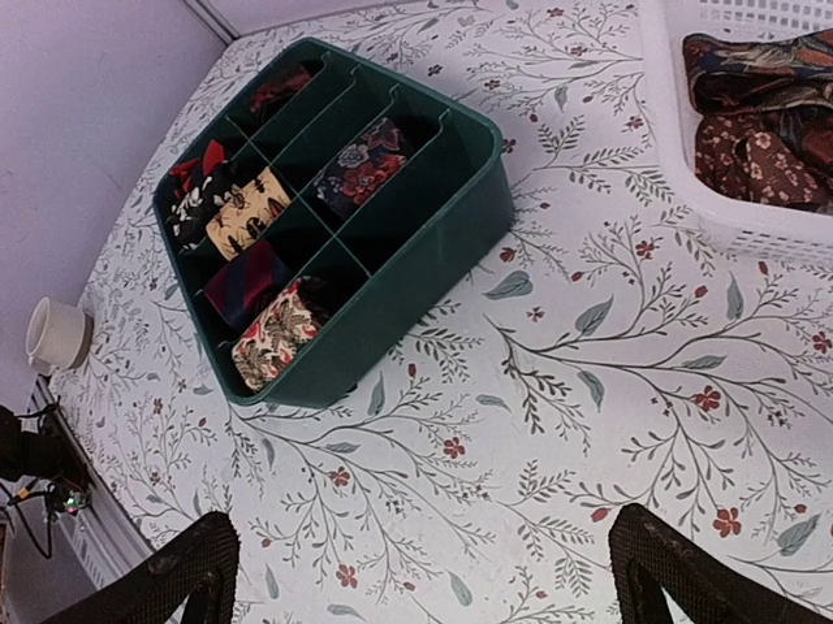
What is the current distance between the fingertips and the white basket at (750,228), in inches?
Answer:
6.8
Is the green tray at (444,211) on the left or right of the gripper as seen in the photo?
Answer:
right
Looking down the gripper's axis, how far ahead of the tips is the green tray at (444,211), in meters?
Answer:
0.177
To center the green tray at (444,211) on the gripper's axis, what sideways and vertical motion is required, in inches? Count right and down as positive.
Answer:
0.6, -1.3
